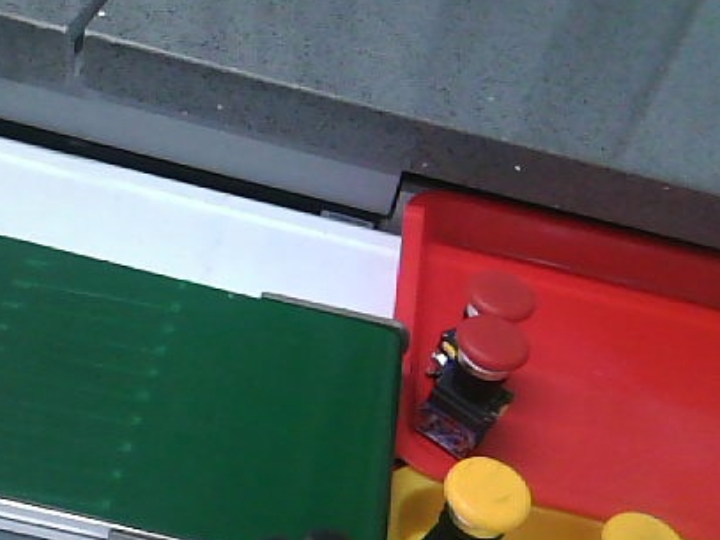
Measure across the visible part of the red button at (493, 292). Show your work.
Physical size ~ 3.6 cm
Opposite edges: (469, 287), (535, 303)
Size in the image = sqrt((535 - 469)**2 + (303 - 287)**2) = 68 px
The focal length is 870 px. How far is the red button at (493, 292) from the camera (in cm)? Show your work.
Distance from the camera = focal length * physical size / size in the image = 870 * 3.6 / 68 = 46.1 cm
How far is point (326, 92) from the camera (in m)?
0.546
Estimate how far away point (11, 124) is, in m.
0.614
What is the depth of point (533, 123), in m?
0.567
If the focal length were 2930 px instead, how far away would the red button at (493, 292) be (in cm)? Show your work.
Distance from the camera = focal length * physical size / size in the image = 2930 * 3.6 / 68 = 155.1 cm
